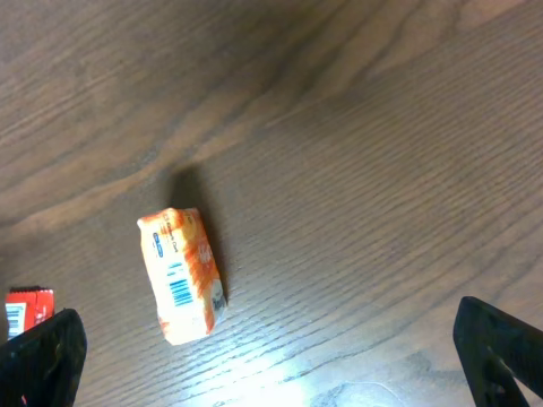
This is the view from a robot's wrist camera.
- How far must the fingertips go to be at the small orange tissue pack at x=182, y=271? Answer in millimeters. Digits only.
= 119
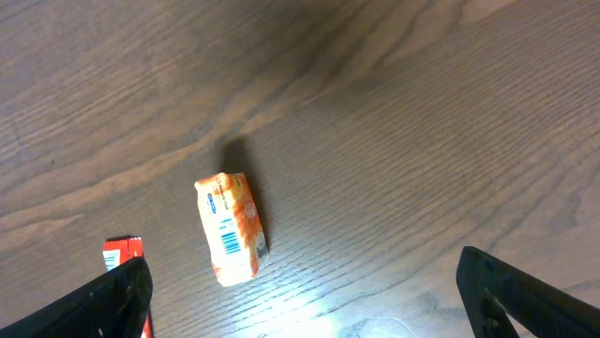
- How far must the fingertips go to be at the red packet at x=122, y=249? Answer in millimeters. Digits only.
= 233
